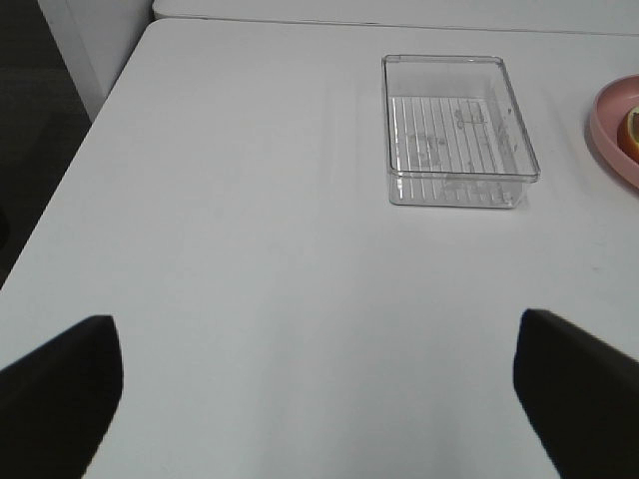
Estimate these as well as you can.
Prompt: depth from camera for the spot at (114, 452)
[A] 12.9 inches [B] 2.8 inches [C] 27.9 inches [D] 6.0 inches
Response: A

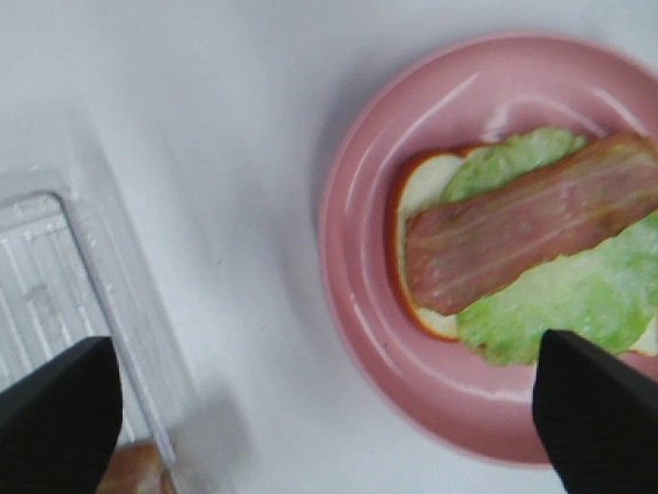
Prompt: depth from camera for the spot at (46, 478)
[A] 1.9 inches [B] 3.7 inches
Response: B

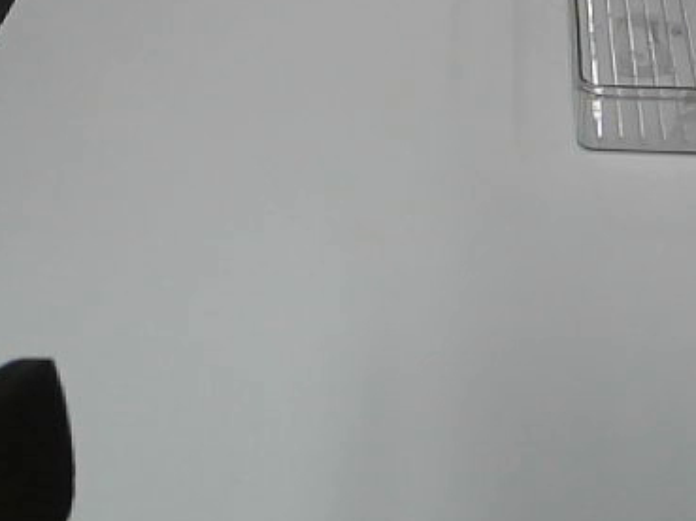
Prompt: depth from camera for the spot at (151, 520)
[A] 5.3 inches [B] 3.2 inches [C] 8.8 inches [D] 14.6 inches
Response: D

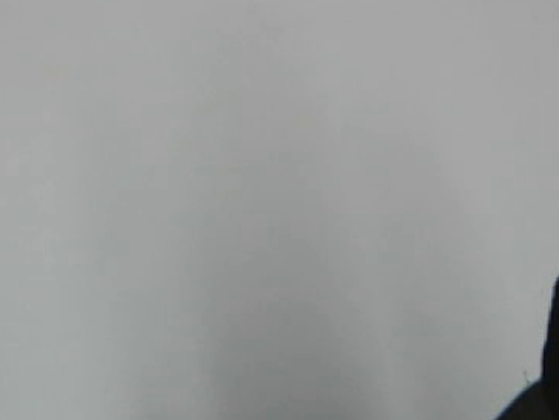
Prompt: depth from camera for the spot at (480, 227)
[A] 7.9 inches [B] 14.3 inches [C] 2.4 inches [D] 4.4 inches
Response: B

